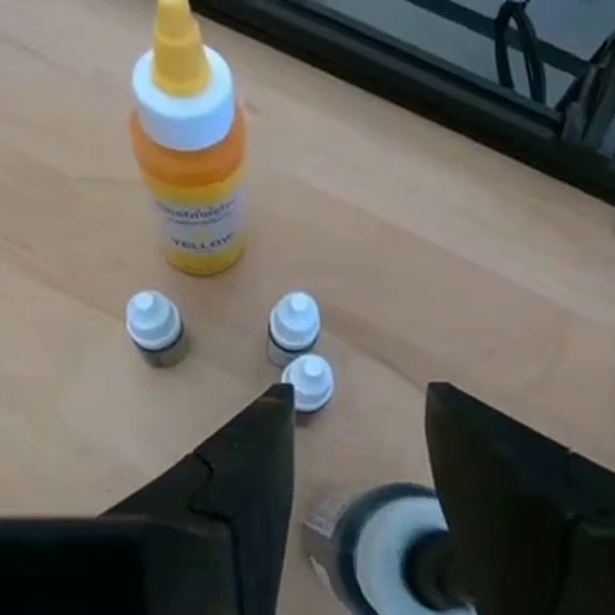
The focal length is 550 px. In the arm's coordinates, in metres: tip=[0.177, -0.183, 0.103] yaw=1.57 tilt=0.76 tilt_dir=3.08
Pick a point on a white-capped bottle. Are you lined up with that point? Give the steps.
White-capped bottle: pixel (381, 545)
Where the gripper would land, going straight down: (317, 471)
Offset right in the image ≈ 0.006 m
Offset up in the image ≈ -0.026 m
Image right, in the arm's axes = (cos(yaw), sin(yaw)) = (cos(1.57), sin(1.57)) = (0.001, 1.000)
Image up, in the arm's axes = (-sin(yaw), cos(yaw)) = (-1.000, 0.001)
Move = offset right * image right + offset up * image up = 0.006 * (0.001, 1.000) + (-0.026) * (-1.000, 0.001) = (0.026, 0.006) m
New position = tip + move = (0.177, -0.183) + (0.026, 0.006) = (0.203, -0.177) m
Length of the move = sqrt(0.026^2 + 0.006^2) = 0.027 m
Lined up (within 0.02 m)? 0.027 >= 0.02, so no
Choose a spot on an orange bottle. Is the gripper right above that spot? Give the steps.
Orange bottle: pixel (188, 159)
Where the gripper would land, going straight down: (317, 471)
Offset right in the image ≈ -0.043 m
Offset up in the image ≈ 0.077 m
Image right, in the arm's axes = (cos(yaw), sin(yaw)) = (cos(1.57), sin(1.57)) = (0.001, 1.000)
Image up, in the arm's axes = (-sin(yaw), cos(yaw)) = (-1.000, 0.001)
Move = offset right * image right + offset up * image up = -0.043 * (0.001, 1.000) + 0.077 * (-1.000, 0.001) = (-0.077, -0.043) m
New position = tip + move = (0.177, -0.183) + (-0.077, -0.043) = (0.100, -0.226) m
Length of the move = sqrt((-0.077)^2 + (-0.043)^2) = 0.088 m
Lined up (within 0.02 m)? 0.088 >= 0.02, so no
